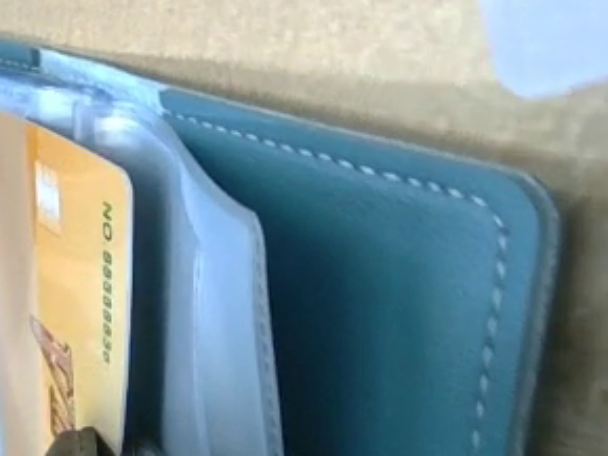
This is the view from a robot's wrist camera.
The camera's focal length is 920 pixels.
The spot at pixel (566, 61) is at a depth of 2.8 inches.
The spot at pixel (70, 34) sits 5.9 inches from the camera.
In camera coordinates, the spot at pixel (173, 448) has a depth of 4.9 inches.
The spot at pixel (402, 364) has a depth from the camera of 4.0 inches.
Relative to the camera, the spot at pixel (503, 341) sits at a depth of 3.7 inches.
In this image, the depth of the spot at pixel (291, 276) is roughly 4.5 inches.
The range from the camera to the spot at pixel (144, 146) is 4.9 inches.
distance from the spot at pixel (291, 276) to the spot at pixel (566, 61) is roughly 2.0 inches
